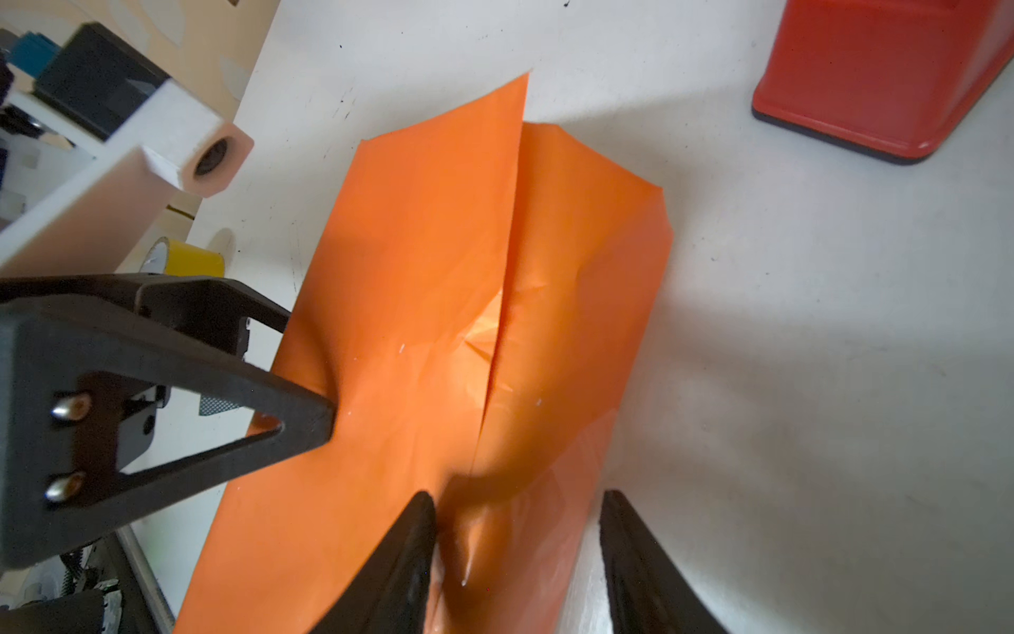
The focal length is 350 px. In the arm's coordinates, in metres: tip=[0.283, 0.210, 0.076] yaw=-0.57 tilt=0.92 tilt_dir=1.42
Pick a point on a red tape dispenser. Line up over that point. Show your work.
Red tape dispenser: pixel (878, 77)
Spot straight below the gripper: (514, 511)
Error right in the image ~ 0.110 m
Error up in the image ~ 0.112 m
Image right, in the arm's axes = (cos(yaw), sin(yaw)) = (cos(-0.57), sin(-0.57)) = (0.842, -0.540)
Image up, in the arm's axes = (-sin(yaw), cos(yaw)) = (0.540, 0.842)
Move = error right * image right + error up * image up = 0.110 * (0.842, -0.540) + 0.112 * (0.540, 0.842) = (0.153, 0.035) m
New position = tip + move = (0.283, 0.210) + (0.153, 0.035) = (0.436, 0.245) m
Distance to move = sqrt(0.153**2 + 0.035**2) = 0.157 m
Lined up before the move (within 0.02 m)? 0.157 >= 0.02, so no
